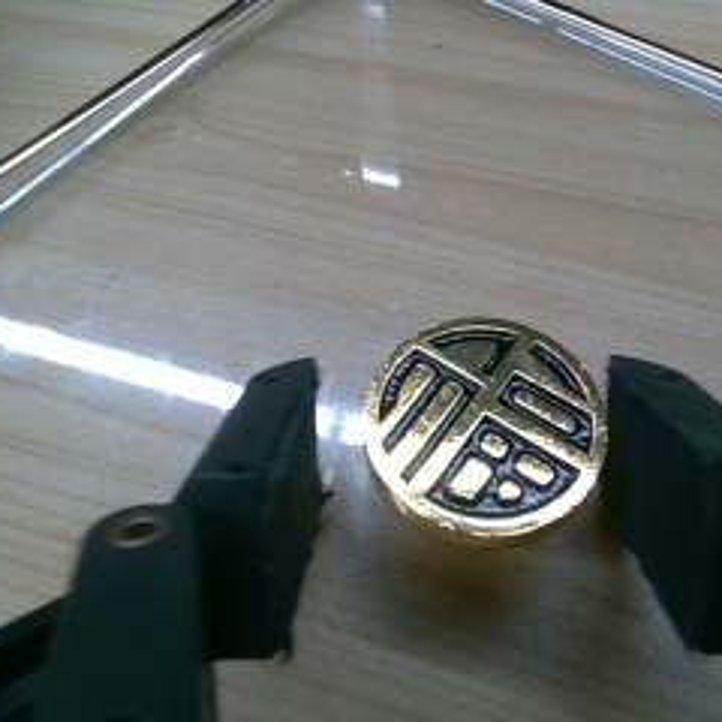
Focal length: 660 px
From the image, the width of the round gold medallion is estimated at 3.0 centimetres.
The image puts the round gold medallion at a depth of 8.4 centimetres.
